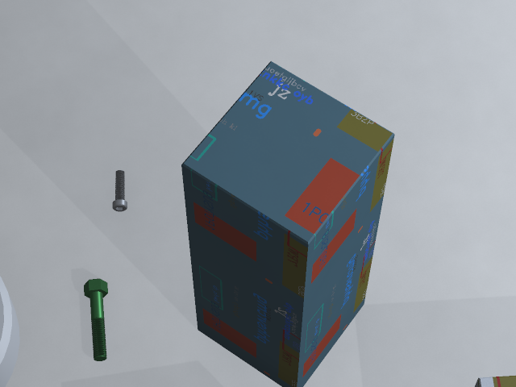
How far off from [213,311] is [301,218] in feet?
0.526

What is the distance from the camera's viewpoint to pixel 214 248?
654 mm

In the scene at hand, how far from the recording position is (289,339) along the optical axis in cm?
68.5

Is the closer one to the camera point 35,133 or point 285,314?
point 285,314

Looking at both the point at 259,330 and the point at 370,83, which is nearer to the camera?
the point at 259,330

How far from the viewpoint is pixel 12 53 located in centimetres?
86.9

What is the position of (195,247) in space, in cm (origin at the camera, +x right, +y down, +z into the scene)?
(-3.2, 2.8, 67.0)

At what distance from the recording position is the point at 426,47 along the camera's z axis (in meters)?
0.872

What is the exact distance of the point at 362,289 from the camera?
74.8cm

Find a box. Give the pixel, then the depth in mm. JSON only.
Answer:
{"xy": [284, 222], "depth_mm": 584}

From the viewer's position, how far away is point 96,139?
0.836m

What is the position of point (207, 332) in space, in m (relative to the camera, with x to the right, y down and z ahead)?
(-0.030, 0.082, 0.763)

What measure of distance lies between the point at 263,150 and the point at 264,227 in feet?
0.121

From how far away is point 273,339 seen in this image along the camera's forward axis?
70.2 centimetres

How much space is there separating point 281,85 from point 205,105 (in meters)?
0.234

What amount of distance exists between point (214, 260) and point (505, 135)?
0.262 metres

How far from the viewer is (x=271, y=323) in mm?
685

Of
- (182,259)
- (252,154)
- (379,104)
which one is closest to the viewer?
(252,154)
